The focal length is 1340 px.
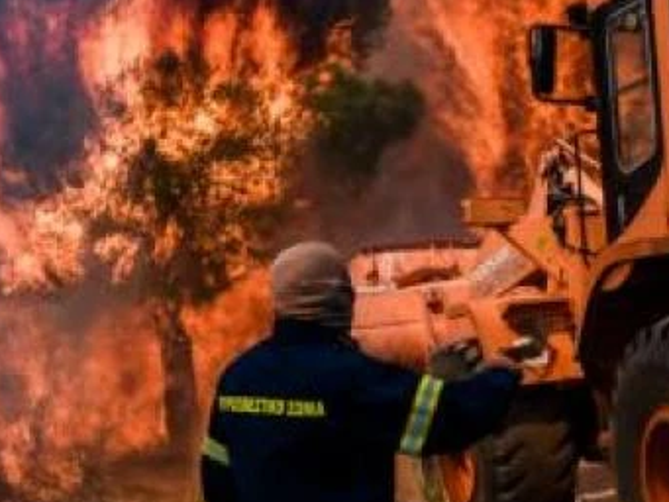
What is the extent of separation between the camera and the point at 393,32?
19358 mm

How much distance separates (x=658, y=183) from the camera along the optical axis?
6.60m

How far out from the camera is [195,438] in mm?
15943

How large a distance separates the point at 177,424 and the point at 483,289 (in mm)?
8452

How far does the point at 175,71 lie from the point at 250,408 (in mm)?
13815

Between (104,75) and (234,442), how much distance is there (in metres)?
14.2

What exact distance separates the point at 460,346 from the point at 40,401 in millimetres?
12822

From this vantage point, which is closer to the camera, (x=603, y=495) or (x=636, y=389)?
(x=636, y=389)

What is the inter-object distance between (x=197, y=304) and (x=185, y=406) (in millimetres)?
1214

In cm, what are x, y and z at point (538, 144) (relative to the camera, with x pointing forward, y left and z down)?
(1748, -268, -141)

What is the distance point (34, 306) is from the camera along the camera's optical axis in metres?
17.0

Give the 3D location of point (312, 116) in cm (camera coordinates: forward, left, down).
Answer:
(1790, 27, -178)

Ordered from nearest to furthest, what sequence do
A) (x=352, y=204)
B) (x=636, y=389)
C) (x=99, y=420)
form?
1. (x=636, y=389)
2. (x=99, y=420)
3. (x=352, y=204)

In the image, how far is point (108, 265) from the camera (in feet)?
55.4

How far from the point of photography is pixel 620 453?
5922mm

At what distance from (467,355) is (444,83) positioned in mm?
16001

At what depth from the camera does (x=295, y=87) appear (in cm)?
1766

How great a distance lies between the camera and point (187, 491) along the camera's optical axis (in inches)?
520

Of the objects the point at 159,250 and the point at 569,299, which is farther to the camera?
the point at 159,250

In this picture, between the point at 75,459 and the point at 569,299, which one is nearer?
the point at 569,299

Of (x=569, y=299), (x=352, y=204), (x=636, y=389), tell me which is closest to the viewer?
(x=636, y=389)

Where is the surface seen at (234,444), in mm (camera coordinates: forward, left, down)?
(3587, 250, 499)

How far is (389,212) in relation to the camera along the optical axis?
20.3 meters
